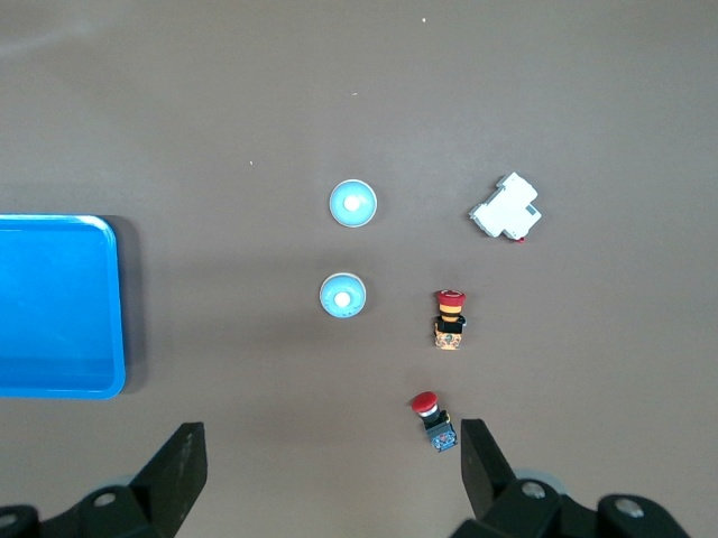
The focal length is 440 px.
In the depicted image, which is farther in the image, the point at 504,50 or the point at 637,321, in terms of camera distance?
the point at 637,321

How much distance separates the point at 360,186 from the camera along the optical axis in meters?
0.568

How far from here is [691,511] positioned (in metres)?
0.638

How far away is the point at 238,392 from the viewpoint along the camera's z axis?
2.106 feet

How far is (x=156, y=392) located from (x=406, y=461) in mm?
389

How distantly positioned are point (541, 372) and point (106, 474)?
26.80 inches

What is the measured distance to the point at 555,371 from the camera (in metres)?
0.617

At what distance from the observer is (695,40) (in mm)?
548

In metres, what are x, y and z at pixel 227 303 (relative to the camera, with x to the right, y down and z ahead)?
(-0.193, 0.046, 0.623)

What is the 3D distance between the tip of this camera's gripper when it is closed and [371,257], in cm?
44.9

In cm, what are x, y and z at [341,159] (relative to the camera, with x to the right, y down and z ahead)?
(-2.7, -15.1, 58.8)

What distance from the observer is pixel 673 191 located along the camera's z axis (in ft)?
1.887

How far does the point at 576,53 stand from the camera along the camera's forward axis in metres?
0.556

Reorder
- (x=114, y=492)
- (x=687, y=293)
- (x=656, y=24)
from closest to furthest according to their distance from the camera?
1. (x=114, y=492)
2. (x=656, y=24)
3. (x=687, y=293)

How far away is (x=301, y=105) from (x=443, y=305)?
32.9 centimetres

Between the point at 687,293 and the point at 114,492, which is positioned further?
the point at 687,293

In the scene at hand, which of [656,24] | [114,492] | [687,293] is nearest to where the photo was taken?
[114,492]

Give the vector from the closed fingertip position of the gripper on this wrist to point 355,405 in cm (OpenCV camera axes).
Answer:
(0.1, 13.8, 47.3)

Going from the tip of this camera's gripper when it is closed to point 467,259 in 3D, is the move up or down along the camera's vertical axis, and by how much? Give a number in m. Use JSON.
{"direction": "up", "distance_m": 0.075}

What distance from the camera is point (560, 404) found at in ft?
2.047

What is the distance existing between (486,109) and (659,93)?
0.223m

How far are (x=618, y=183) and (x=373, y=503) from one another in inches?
22.89

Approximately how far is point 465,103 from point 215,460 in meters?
0.630

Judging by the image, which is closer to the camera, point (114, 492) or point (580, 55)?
point (114, 492)

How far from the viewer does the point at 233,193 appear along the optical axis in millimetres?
600

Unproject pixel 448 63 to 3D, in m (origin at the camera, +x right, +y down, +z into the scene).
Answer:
(0.113, -0.272, 0.565)

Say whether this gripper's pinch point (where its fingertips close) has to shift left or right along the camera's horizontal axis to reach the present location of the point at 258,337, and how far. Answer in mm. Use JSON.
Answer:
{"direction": "left", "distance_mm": 138}
